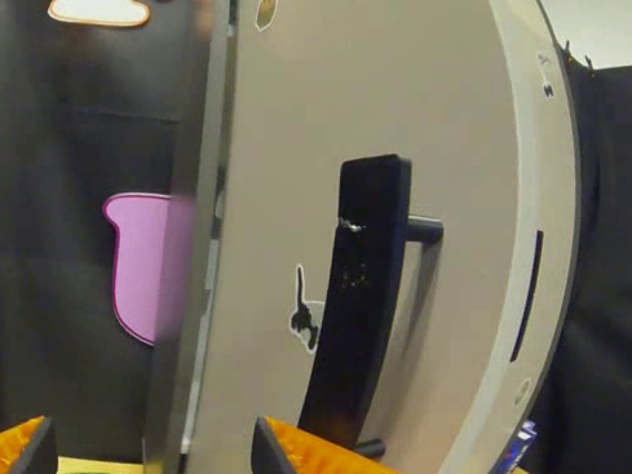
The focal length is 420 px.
nearer the camera, the black bar handle at (361, 289) or the surface at (291, 253) ... the black bar handle at (361, 289)
depth to the surface at (126, 247) ... 0.61 m
extra depth of the surface at (263, 4) over the surface at (362, 309) ... 0.15 m
less depth (the surface at (22, 133) vs the surface at (228, 342)) ... the surface at (228, 342)
sensor-to-surface at (396, 216) distance ... 0.11 m
